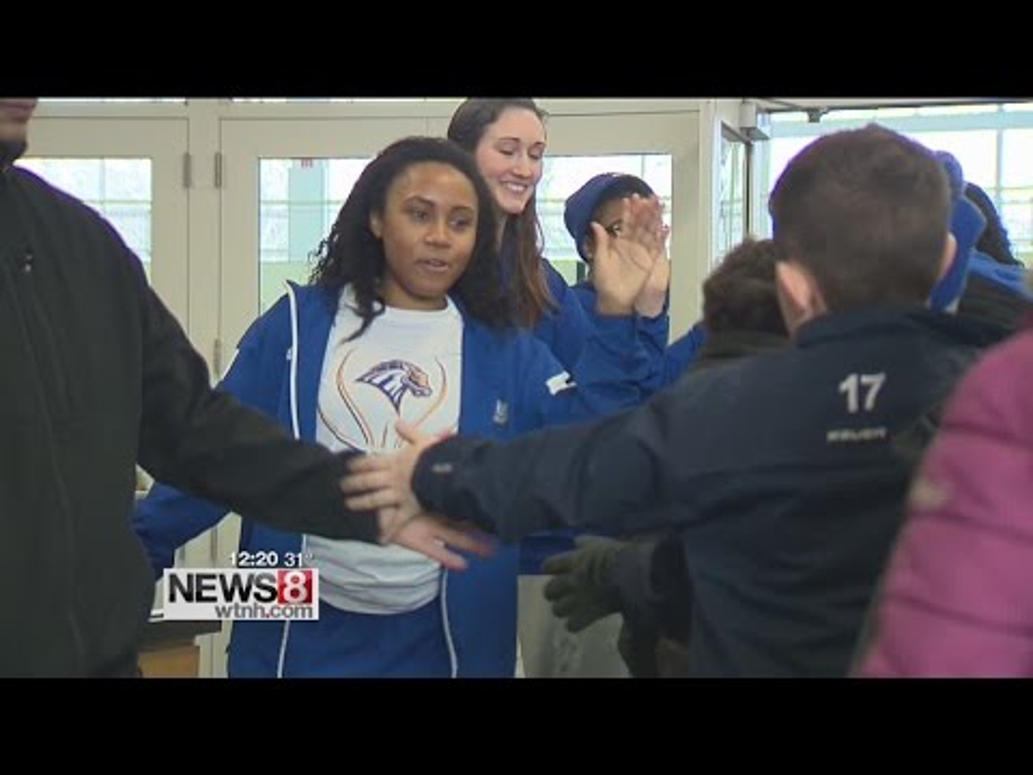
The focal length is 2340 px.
Let me know the depth of the blue zip-up jacket @ x=485, y=412. In m, please. Roughly is fine. Tell me briefly. The camera is 3.7 m from the blue zip-up jacket @ x=485, y=412.
Please give distance of the smiling woman @ x=371, y=379 from the person in blue hoodie @ x=547, y=321. In m, please. Roughly is fine. Tell me briefly. Straight line: 0.3 m.
Determine the distance from the black glove @ x=584, y=582 to the blue knit hat @ x=960, y=233. In m, please. Roughly is fine. Tell me briefly. roughly 0.8 m
How far does pixel x=315, y=526 lie from the point of view of this shot, in m? Roughly is fine. Tell me briefly. Pixel x=315, y=526 sits about 3.8 m away.
How far does the smiling woman @ x=371, y=379 lie from the point of view of this shot, in m? Roughly is fine. Tell me briefly. Approximately 3.8 m.
How far does the person in blue hoodie @ x=547, y=321 lie from the point of view of this shot, in m? Roughly is fine. Tell me briefly. Roughly 3.8 m from the viewpoint.
